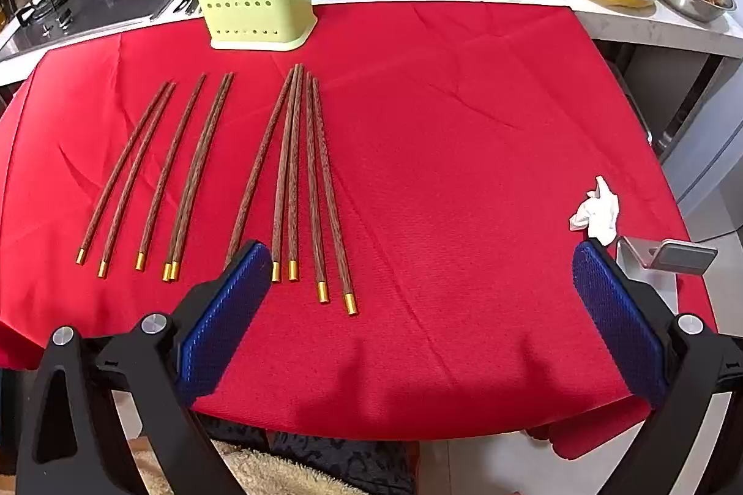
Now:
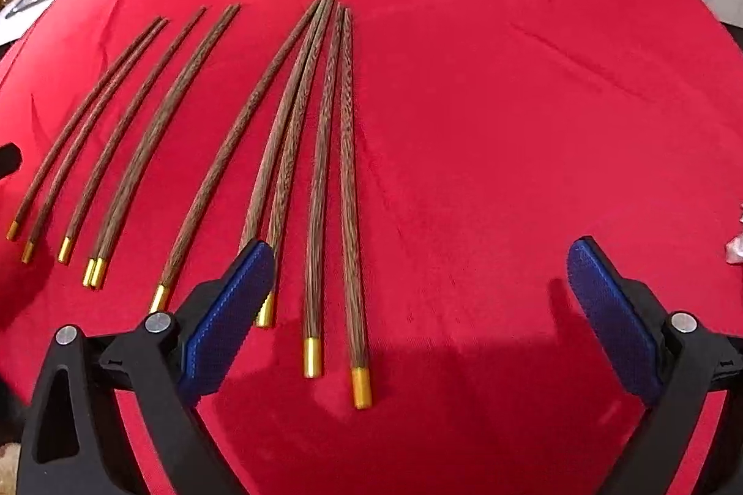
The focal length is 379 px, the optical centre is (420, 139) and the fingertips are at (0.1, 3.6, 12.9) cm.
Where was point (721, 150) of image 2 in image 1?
[585, 161]
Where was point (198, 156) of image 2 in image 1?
[231, 193]
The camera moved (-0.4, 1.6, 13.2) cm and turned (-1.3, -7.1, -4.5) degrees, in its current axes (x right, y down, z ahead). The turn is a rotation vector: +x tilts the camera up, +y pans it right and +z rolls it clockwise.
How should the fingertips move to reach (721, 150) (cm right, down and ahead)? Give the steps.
Match in image 1: (585, 161)
Lens distortion: too large to triangulate
Estimated depth ~ 18.4 cm
Right of the camera ~ 19.1 cm
Down from the camera ~ 0.7 cm
From the fingertips = (right, down, depth) - fingertips = (19.1, 0.7, 18.4) - (0.1, 3.6, 12.9) = (19.0, -2.9, 5.5) cm
Would closing now pinch that exact spot? no
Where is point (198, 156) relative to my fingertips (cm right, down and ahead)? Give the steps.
Match in image 1: (231, 193)
Lens distortion: large, but it has little effect on this depth
With the camera's turn undone = (231, 193) rotated by (1.3, 7.1, 4.5) degrees = (284, 169)
Disparity in x = 284 - 198 = 86 px
Pixels from centre = 284 - 420 = -136 px
Depth = (focal length * move right - pixels from centre * move ahead) / disparity = (379 * (-0.4) - (-136) * 13.2) / 86 = (-151.6 - (-1795.2)) / 86 = 1643.6 / 86 = 19.1 cm
Right of the camera ~ -12.8 cm
Down from the camera ~ 1.0 cm
From the fingertips = (right, down, depth) - fingertips = (-12.8, 1.0, 19.1) - (0.1, 3.6, 12.9) = (-12.9, -2.6, 6.2) cm
Would closing now pinch that exact spot? no
